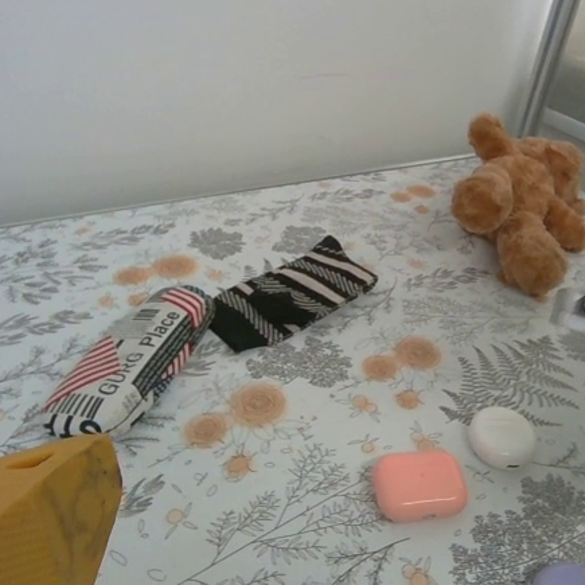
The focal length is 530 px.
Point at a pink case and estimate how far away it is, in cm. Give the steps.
Position in the image: (417, 484)
Edge pixels: (376, 489), (464, 483)
Span in the image = √((464 − 376)² + (489 − 483)²) = 88 px
Real span ≈ 5.9 cm
Distance from the camera = focal length × real span / span in the image = 530 × 5.9 / 88 = 35.5 cm
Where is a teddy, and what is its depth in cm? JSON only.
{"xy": [530, 231], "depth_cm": 56.3}
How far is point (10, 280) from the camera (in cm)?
47.4
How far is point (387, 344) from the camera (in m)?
0.47
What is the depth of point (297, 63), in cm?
68.6
